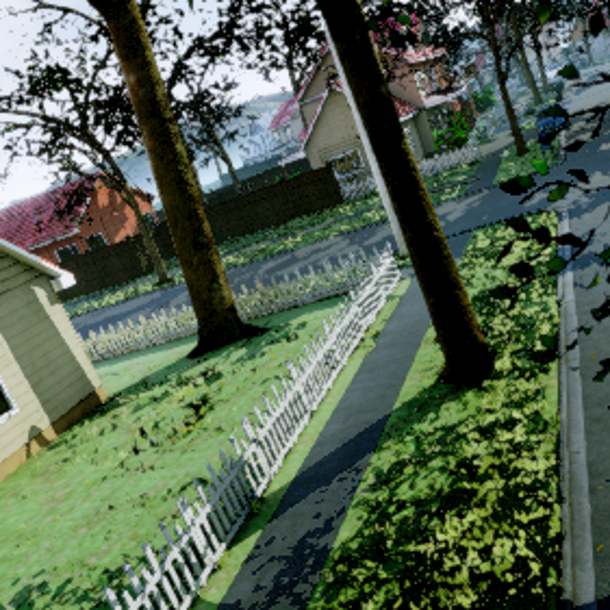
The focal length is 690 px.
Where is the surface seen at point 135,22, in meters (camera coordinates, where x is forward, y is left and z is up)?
(17.88, 4.18, 7.07)

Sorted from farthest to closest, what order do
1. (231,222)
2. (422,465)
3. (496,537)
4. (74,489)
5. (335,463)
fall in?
(231,222), (74,489), (335,463), (422,465), (496,537)

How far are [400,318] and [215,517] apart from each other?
317 inches

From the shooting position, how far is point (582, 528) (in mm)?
7299

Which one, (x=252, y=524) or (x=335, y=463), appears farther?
(x=335, y=463)

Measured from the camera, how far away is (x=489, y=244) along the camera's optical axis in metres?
19.7

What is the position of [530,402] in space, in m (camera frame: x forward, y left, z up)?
(10.23, -3.43, -1.48)

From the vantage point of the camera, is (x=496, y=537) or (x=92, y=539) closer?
(x=496, y=537)

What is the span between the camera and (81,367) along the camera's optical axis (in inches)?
725

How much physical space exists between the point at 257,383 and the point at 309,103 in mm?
35597

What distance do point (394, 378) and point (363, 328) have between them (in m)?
3.24

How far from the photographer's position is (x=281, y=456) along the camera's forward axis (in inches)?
444

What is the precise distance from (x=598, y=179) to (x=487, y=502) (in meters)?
17.7

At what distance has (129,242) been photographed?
4168cm

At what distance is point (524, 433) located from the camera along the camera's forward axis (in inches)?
375

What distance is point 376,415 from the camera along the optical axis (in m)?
11.6

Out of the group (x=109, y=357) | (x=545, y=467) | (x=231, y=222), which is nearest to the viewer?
(x=545, y=467)

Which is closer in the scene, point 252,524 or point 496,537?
point 496,537

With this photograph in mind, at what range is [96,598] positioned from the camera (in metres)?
9.47

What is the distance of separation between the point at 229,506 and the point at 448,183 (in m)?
26.4

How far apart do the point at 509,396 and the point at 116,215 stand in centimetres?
4822

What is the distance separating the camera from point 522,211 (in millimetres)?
22343

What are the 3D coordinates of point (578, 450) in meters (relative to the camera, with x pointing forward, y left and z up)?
(8.67, -3.54, -1.88)
